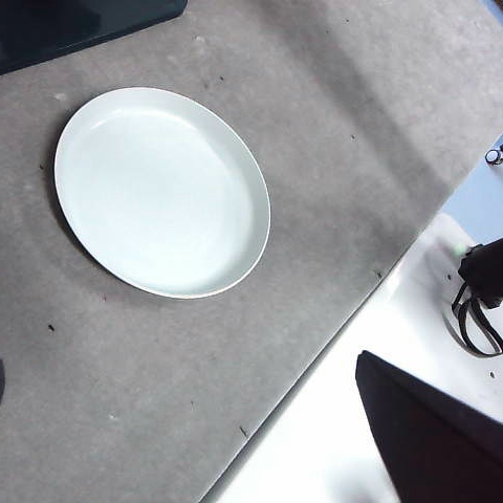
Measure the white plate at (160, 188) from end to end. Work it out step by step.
Physical size ≈ 18.7 cm
Edges: (79, 109), (245, 275)
Apparent size = √((245 - 79)² + (275 - 109)²) = 235 px
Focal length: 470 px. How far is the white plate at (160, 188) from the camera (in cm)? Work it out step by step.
Depth = focal length × physical size / apparent size = 470 × 18.7 / 235 = 37.4 cm
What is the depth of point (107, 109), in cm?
39.3
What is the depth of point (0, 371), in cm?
12.2
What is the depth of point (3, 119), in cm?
36.2
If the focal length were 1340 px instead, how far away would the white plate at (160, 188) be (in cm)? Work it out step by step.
Depth = focal length × physical size / apparent size = 1340 × 18.7 / 235 = 106.6 cm
